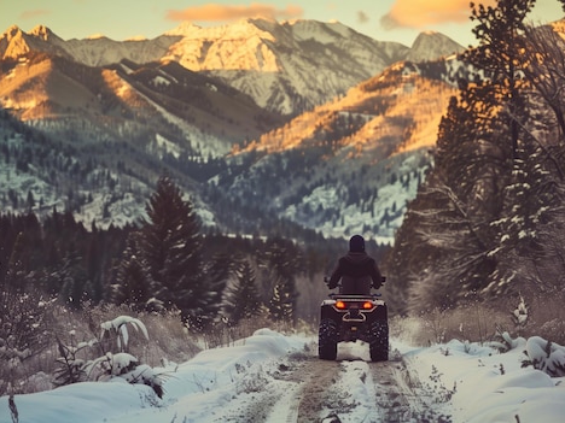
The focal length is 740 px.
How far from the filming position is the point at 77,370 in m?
9.50

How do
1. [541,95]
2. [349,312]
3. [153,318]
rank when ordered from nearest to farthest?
[349,312], [153,318], [541,95]

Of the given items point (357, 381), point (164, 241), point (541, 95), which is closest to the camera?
point (357, 381)

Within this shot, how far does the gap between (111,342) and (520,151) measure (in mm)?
21258

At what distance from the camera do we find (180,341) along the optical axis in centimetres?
1814

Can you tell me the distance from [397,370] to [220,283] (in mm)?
40522

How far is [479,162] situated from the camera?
30.0 m

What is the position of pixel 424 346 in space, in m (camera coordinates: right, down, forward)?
(3.81, 3.63, 19.67)

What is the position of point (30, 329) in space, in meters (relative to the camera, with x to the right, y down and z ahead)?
(-4.22, 1.99, 12.41)

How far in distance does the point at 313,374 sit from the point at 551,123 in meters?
18.2

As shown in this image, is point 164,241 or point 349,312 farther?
point 164,241

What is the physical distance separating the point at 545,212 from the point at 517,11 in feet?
26.6

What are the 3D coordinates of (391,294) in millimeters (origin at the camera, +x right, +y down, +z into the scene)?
(10199, 7775, 68451)

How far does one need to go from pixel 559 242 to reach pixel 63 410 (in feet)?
53.5

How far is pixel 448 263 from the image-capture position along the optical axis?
105ft

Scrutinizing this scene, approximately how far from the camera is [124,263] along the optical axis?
44.1 metres

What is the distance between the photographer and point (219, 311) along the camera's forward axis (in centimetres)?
4933

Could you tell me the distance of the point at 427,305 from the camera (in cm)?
3591

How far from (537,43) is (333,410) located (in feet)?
66.5

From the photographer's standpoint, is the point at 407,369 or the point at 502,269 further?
the point at 502,269

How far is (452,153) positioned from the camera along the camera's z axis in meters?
31.8

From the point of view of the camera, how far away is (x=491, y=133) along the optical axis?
3069 centimetres

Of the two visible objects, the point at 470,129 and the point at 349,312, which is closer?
the point at 349,312
